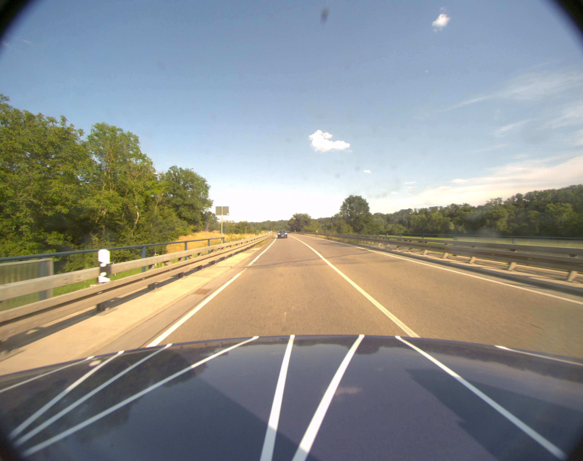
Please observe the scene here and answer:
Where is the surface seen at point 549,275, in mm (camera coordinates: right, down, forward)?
(7461, 1243, 5957)

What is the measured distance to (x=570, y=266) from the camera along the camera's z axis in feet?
15.8

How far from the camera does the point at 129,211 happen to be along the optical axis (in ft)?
96.8

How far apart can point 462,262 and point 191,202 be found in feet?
212

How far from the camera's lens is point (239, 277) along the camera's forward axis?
300 inches

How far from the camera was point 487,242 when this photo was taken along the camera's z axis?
26.2 ft

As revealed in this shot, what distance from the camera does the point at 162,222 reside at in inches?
1351

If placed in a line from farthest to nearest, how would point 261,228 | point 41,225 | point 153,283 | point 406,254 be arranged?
point 261,228
point 41,225
point 406,254
point 153,283

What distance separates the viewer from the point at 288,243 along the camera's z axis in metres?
23.8

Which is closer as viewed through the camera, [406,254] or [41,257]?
[406,254]

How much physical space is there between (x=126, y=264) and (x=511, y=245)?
3648 cm

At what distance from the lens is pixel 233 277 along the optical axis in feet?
25.0

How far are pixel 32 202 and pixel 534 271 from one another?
3708 centimetres

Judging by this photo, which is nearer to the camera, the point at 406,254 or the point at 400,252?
the point at 406,254

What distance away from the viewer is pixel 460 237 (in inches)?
368

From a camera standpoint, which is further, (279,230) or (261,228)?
(261,228)

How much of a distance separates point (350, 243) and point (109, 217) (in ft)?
99.8

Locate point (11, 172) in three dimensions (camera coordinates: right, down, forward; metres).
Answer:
(-26.98, -5.77, 19.63)

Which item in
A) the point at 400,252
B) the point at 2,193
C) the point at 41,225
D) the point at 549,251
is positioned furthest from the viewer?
the point at 41,225

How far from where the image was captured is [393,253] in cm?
1187

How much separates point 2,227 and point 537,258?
119 ft

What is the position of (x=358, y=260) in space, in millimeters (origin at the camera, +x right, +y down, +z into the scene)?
(3239, 1369, 10008)

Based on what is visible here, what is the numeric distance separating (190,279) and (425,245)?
10578 mm
